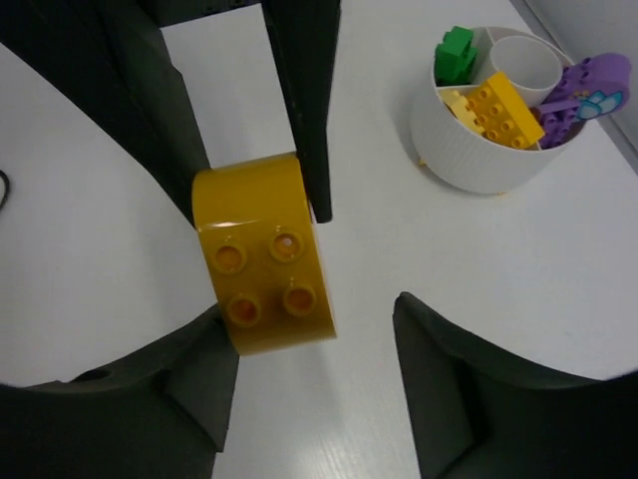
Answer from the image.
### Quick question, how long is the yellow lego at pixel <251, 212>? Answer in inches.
~2.2 inches

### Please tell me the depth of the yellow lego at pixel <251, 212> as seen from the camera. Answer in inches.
~4.3 inches

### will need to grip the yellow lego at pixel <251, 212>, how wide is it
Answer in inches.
~1.2 inches

